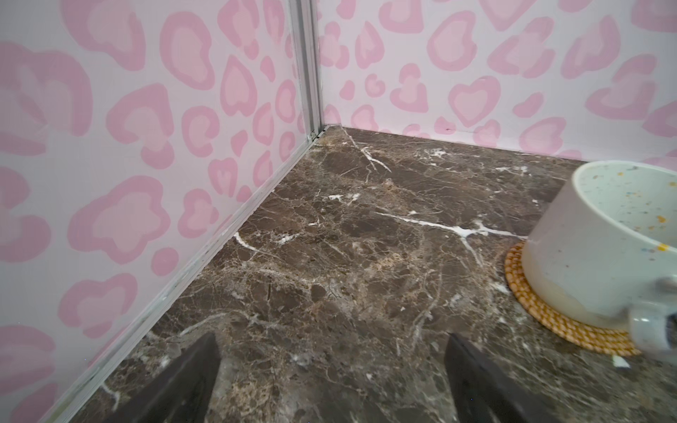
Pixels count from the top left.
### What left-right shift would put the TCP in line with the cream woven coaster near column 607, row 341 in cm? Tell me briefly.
Around 21.9 cm to the right.

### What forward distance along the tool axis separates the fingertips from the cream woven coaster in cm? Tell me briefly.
5.9 cm in the pointing direction.

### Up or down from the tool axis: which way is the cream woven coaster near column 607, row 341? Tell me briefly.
Move the gripper down.

